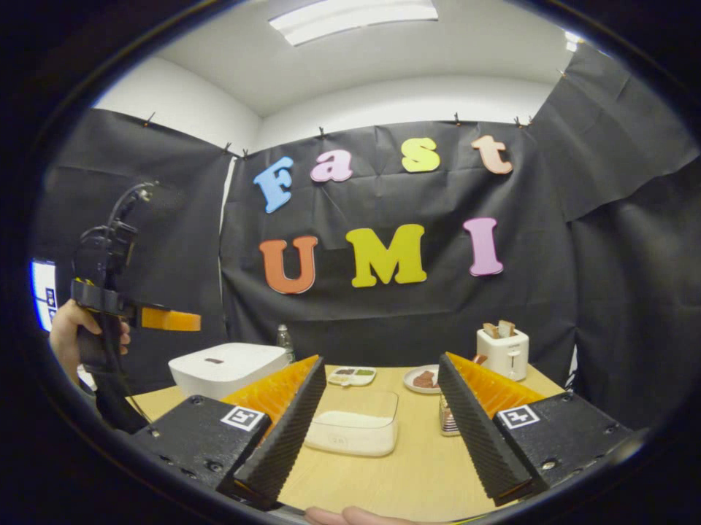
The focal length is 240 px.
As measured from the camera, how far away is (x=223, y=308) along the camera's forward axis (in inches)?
45.34

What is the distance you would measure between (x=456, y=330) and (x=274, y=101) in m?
2.713

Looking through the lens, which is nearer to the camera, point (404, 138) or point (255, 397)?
point (255, 397)

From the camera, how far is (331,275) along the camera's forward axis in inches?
43.31

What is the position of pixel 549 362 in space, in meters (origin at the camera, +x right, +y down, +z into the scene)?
(0.952, 0.561, 0.737)

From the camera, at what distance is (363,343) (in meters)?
1.051

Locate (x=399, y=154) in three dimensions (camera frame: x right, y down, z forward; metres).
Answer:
(0.241, -0.652, 1.105)

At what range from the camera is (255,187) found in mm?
1296

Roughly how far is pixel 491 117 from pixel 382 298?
145.1 centimetres

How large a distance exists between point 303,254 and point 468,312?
0.840 m

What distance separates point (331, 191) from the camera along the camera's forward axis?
1.161 m

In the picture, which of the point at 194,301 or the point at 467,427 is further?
the point at 194,301

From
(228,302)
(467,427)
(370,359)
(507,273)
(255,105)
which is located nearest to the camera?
(467,427)

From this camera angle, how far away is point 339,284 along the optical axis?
1.094 meters

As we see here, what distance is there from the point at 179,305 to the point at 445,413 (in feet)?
3.834

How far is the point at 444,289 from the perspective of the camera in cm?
99.2

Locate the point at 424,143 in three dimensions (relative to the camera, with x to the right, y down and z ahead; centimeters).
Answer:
(37.9, -73.6, 107.5)

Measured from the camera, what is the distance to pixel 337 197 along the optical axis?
3.762 ft

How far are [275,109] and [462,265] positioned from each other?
2468mm

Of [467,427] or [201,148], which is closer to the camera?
[467,427]

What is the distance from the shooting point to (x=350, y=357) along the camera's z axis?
1.050 meters

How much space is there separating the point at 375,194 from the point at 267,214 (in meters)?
0.604

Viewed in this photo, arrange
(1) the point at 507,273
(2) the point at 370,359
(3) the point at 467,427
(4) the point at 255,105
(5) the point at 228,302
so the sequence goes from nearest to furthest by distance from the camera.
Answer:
1. (3) the point at 467,427
2. (1) the point at 507,273
3. (2) the point at 370,359
4. (5) the point at 228,302
5. (4) the point at 255,105
